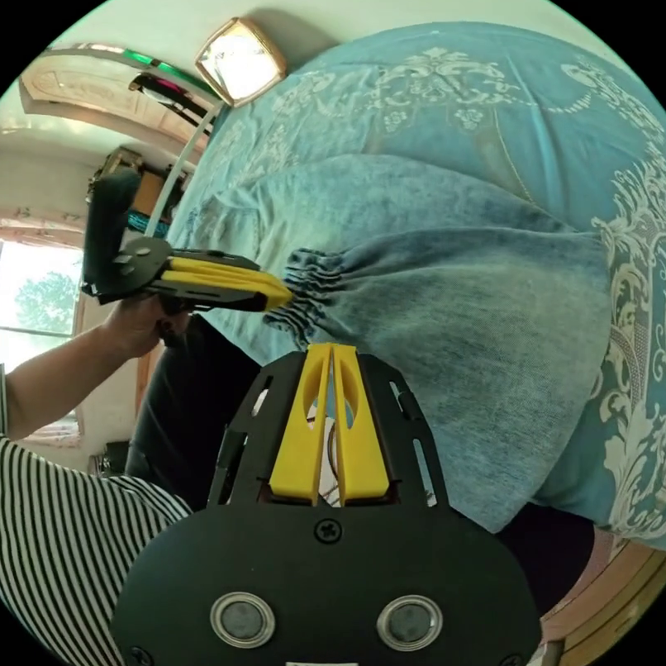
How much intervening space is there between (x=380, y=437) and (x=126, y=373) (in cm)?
390.7

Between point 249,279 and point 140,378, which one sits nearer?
point 249,279

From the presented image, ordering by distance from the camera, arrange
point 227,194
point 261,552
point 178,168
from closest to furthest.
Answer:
point 261,552 < point 227,194 < point 178,168

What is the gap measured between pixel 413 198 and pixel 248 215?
326 mm

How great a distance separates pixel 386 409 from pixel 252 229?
41.9 cm

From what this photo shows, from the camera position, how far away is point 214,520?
0.040 m

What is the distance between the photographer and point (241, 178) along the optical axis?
51.8 centimetres

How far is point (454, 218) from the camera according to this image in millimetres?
188

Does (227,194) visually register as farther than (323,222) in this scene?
Yes

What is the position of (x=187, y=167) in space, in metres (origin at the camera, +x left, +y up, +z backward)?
(1.394, 1.652, -1.670)

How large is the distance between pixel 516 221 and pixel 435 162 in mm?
146

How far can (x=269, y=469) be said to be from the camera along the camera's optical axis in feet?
0.195

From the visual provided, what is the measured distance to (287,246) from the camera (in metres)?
0.332

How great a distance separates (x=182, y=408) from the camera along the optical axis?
1.150ft

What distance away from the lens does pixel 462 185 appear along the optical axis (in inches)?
7.15

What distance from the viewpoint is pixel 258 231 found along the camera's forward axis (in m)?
0.384

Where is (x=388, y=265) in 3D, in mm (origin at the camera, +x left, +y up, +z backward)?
(-49, 59, -197)

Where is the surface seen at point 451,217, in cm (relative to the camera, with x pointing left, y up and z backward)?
(-11.2, 11.0, -18.9)

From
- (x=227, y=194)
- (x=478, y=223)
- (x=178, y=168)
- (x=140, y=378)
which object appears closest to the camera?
(x=478, y=223)

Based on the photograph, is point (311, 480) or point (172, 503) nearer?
point (311, 480)

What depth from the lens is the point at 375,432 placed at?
2.91 inches

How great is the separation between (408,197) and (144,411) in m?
0.527

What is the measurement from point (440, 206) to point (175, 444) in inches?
19.52
